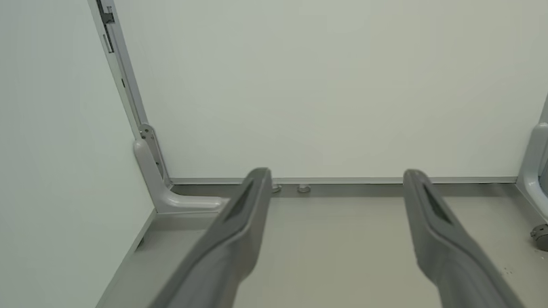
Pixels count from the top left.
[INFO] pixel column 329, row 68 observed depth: 28.6 inches
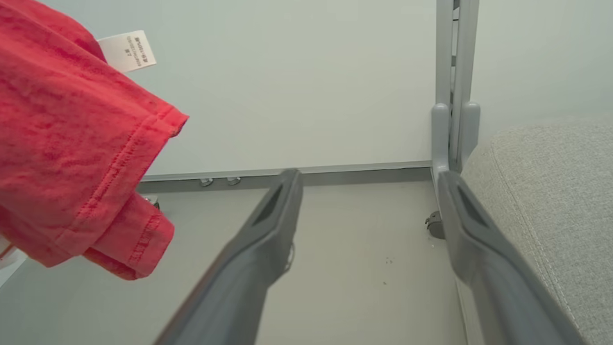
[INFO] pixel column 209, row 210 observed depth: 38.8 inches
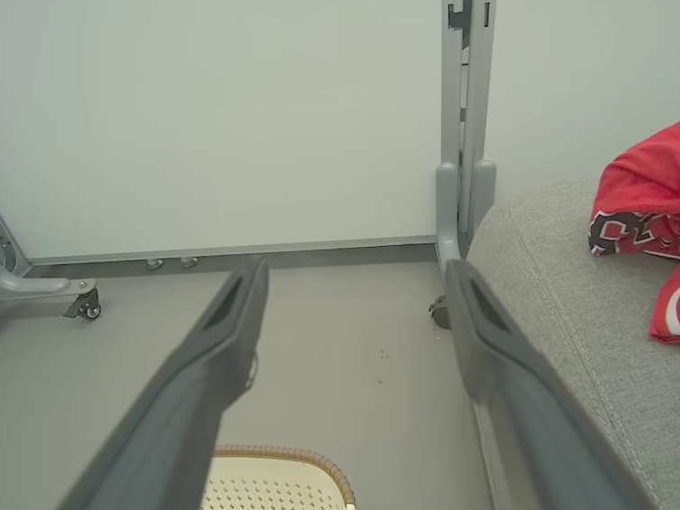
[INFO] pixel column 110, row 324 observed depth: 36.3 inches
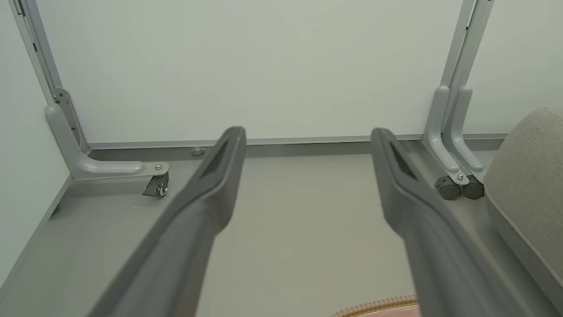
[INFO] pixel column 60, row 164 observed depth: 27.4 inches
